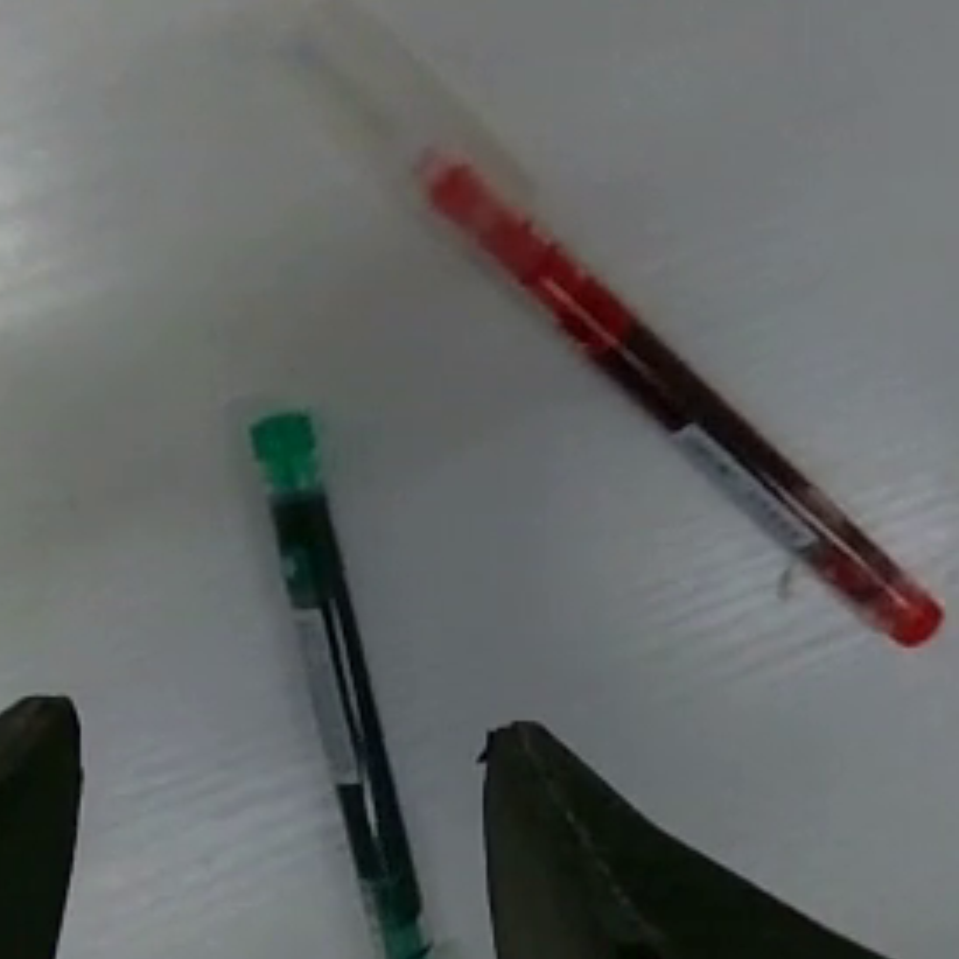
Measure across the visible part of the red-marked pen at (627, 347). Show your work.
Physical size ≈ 13.9 cm
Edge pixels: (311, 18), (915, 646)
Size in pixels = sqrt((915 - 311)^2 + (646 - 18)^2) = 871 px
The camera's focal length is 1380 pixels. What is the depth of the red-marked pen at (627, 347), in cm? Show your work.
Distance = focal length * physical size / size in pixels = 1380 * 13.9 / 871 = 22.0 cm
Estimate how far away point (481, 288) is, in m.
0.209
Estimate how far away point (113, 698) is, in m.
0.217
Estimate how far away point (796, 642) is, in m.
0.232
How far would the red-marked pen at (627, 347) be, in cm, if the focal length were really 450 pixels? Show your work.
Distance = focal length * physical size / size in pixels = 450 * 13.9 / 871 = 7.2 cm
